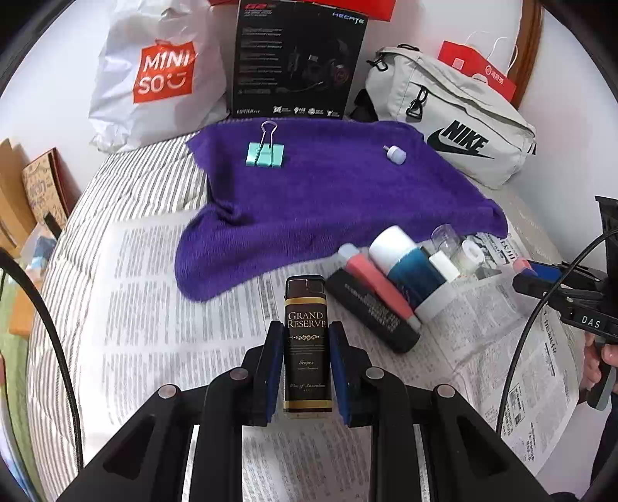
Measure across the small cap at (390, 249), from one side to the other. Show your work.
Real size ≈ 2.5 cm
Edges: (378, 235), (400, 259)
Apparent size = √((400 − 378)² + (259 − 235)²) = 33 px
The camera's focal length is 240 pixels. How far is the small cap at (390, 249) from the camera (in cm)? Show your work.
Depth = focal length × real size ÷ apparent size = 240 × 2.5 ÷ 33 = 18.2 cm
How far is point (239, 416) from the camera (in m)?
0.060
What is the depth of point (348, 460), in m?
0.102
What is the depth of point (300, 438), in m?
0.110
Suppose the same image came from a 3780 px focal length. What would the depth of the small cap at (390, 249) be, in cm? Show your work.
Depth = focal length × real size ÷ apparent size = 3780 × 2.5 ÷ 33 = 286.4 cm
